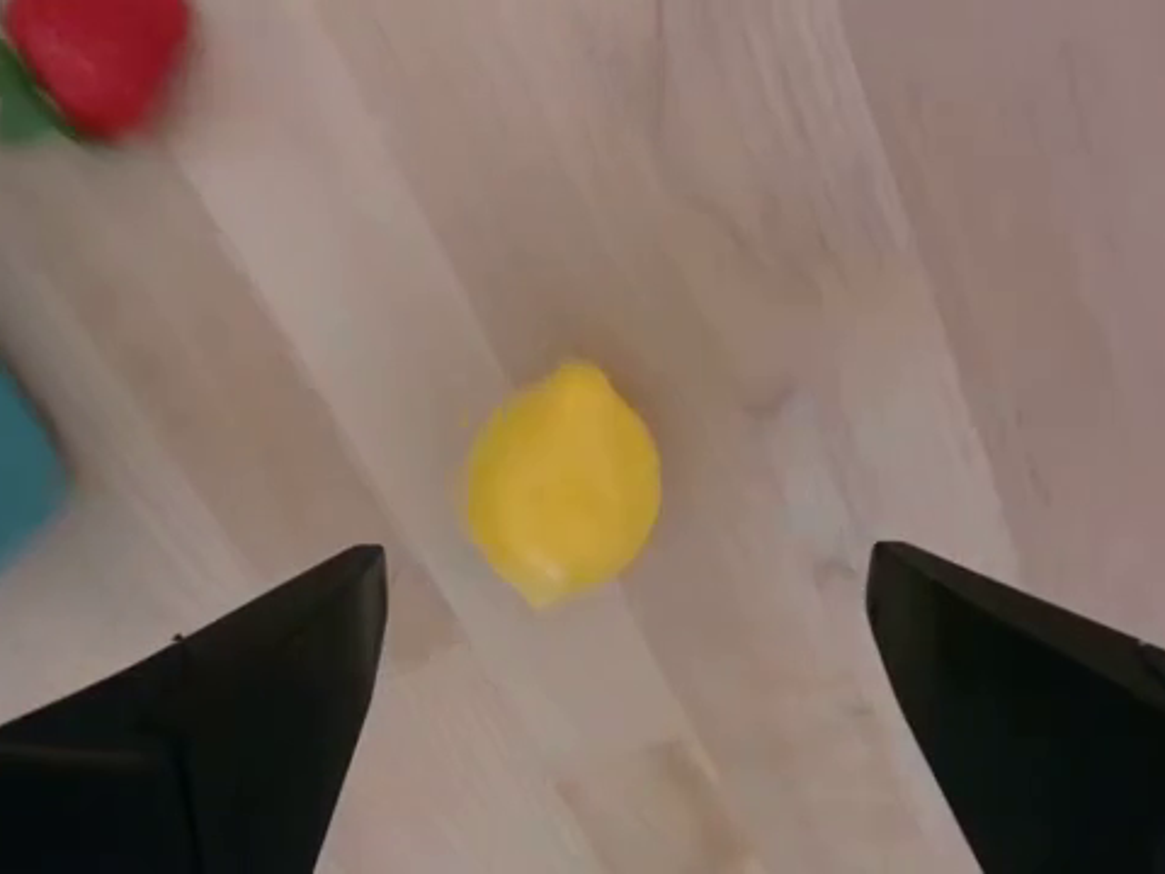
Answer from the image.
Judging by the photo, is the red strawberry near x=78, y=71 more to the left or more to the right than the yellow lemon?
left
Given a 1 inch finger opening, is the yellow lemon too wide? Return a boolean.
true
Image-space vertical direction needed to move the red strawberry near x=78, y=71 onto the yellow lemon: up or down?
down
